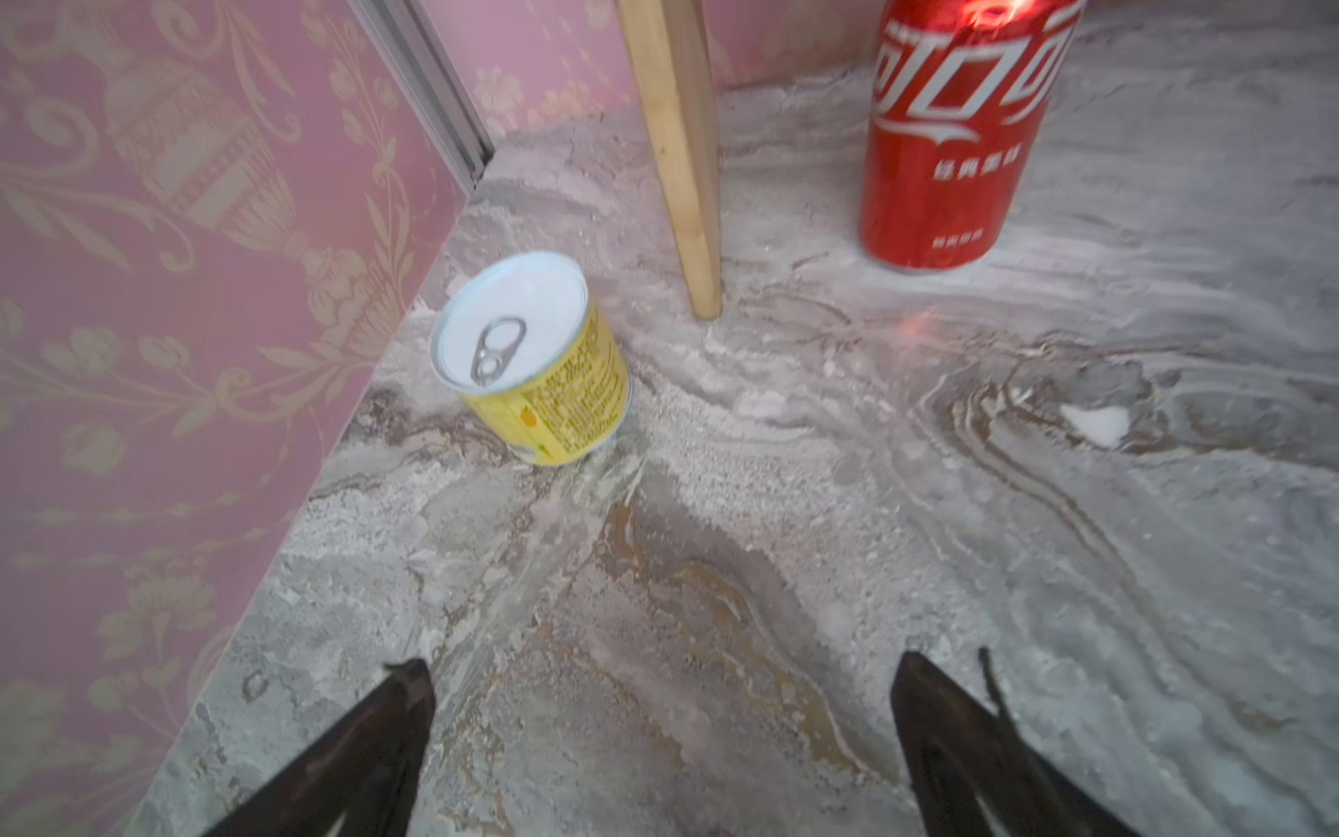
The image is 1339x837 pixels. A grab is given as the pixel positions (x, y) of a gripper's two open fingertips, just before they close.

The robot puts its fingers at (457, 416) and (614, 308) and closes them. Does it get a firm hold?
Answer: Yes

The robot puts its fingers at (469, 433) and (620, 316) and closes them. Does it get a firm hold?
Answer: Yes

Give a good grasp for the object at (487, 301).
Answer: [[460, 421], [616, 309]]

